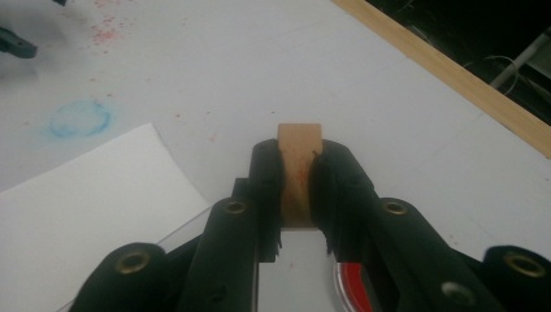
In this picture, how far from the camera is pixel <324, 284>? 206 mm
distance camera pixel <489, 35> 1351 mm
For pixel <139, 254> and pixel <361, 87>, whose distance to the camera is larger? pixel <361, 87>
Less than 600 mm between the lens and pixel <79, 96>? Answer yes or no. yes
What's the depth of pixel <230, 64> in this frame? 327 mm
